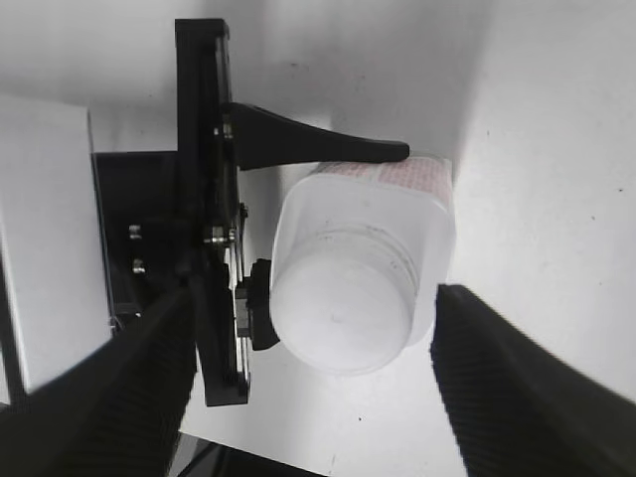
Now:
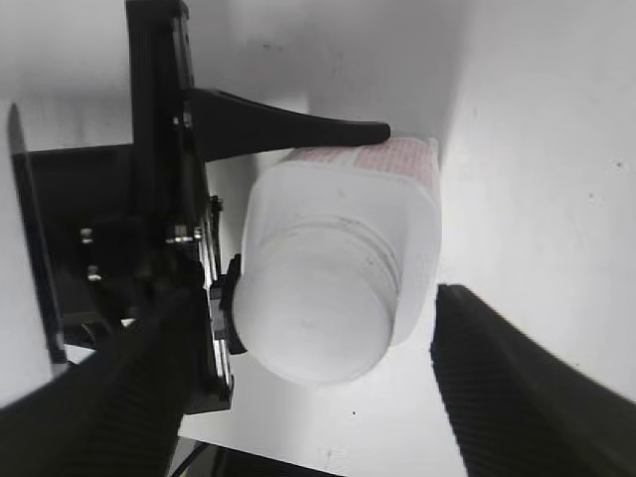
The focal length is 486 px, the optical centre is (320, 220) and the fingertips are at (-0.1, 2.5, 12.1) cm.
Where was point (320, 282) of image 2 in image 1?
[350, 281]
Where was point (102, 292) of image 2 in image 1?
[145, 285]
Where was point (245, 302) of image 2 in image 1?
[281, 297]
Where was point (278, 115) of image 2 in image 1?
[310, 130]
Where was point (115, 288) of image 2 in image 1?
[157, 282]
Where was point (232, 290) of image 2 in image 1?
[268, 286]
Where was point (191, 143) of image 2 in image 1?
[228, 153]
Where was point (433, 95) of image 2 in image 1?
[449, 118]
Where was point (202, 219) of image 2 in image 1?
[232, 223]
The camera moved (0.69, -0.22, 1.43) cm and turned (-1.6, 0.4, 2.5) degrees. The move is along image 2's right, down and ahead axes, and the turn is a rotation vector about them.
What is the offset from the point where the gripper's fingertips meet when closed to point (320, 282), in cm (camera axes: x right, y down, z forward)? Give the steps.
In image 1: (350, 281)
Lens distortion: small
Without the rotation = (350, 281) rotated by (1.6, -0.4, -2.5) degrees = (349, 266)
Disparity in x = 349 − 320 = 29 px
Pixels from centre = 349 − 320 = 29 px
Depth = (focal length × move right − pixels from centre × move ahead) ÷ disparity = (486 × 0.69 − 29 × 1.43) ÷ 29 = (335.34 − 41.47) ÷ 29 = 293.87 ÷ 29 = 10.1 cm
Right of the camera = (x − centre x) × depth ÷ focal length = (320 − 320) × 10.1 ÷ 486 = 0.0 cm
Down from the camera = (y − centre y) × depth ÷ focal length = (282 − 220) × 10.1 ÷ 486 = 1.3 cm
Offset = (right, down, depth) − fingertips = (0.0, 1.3, 10.1) − (-0.1, 2.5, 12.1) = (0.1, -1.2, -2.0) cm
Between the fingers? no
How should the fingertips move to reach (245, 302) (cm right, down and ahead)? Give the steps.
In image 1: (281, 297)
Lens distortion: small
Without the rotation = (281, 297) rotated by (1.6, -0.4, -2.5) degrees = (281, 285)
Disparity in x = 281 − 245 = 36 px
Pixels from centre = 281 − 320 = -39 px
Depth = (focal length × move right − pixels from centre × move ahead) ÷ disparity = (486 × 0.69 − (-39) × 1.43) ÷ 36 = (335.34 − (-55.77)) ÷ 36 = 391.11 ÷ 36 = 10.9 cm
Right of the camera = (x − centre x) × depth ÷ focal length = (245 − 320) × 10.9 ÷ 486 = -1.7 cm
Down from the camera = (y − centre y) × depth ÷ focal length = (302 − 220) × 10.9 ÷ 486 = 1.8 cm
Offset = (right, down, depth) − fingertips = (-1.7, 1.8, 10.9) − (-0.1, 2.5, 12.1) = (-1.6, -0.7, -1.2) cm
Between the fingers? maybe
